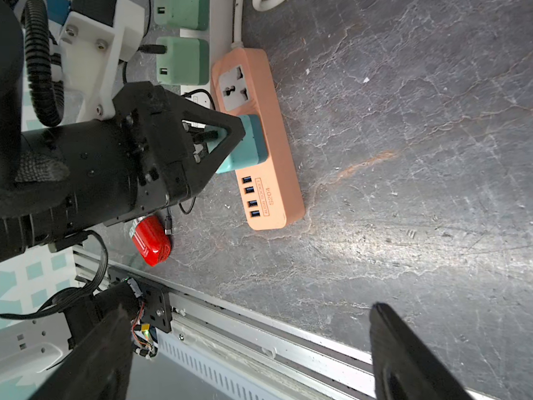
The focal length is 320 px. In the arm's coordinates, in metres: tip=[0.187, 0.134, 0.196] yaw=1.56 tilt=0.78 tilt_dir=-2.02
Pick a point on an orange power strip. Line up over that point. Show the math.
Orange power strip: at (271, 176)
Going straight down, the gripper lands at: (421, 198)
Offset right in the image ≈ -0.115 m
Offset up in the image ≈ 0.003 m
Image right, in the arm's axes = (cos(yaw), sin(yaw)) = (cos(1.56), sin(1.56)) = (0.011, 1.000)
Image up, in the arm's axes = (-sin(yaw), cos(yaw)) = (-1.000, 0.011)
Move = offset right × image right + offset up × image up = -0.115 × (0.011, 1.000) + 0.003 × (-1.000, 0.011) = (-0.004, -0.115) m
Goal = tip + move = (0.187, 0.134) + (-0.004, -0.115) = (0.183, 0.019) m
Distance to move = √((-0.004)² + (-0.115)²) = 0.115 m
Lined up already (within 0.02 m)? 0.115 ≥ 0.02, so no
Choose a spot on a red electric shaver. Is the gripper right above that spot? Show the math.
Red electric shaver: at (152, 244)
Going straight down, the gripper lands at: (421, 198)
Offset right in the image ≈ -0.333 m
Offset up in the image ≈ -0.127 m
Image right, in the arm's axes = (cos(yaw), sin(yaw)) = (cos(1.56), sin(1.56)) = (0.011, 1.000)
Image up, in the arm's axes = (-sin(yaw), cos(yaw)) = (-1.000, 0.011)
Move = offset right × image right + offset up × image up = -0.333 × (0.011, 1.000) + (-0.127) × (-1.000, 0.011) = (0.123, -0.334) m
Goal = tip + move = (0.187, 0.134) + (0.123, -0.334) = (0.310, -0.200) m
Distance to move = √(0.123² + (-0.334)²) = 0.356 m
Lined up (within 0.02 m)? 0.356 ≥ 0.02, so no
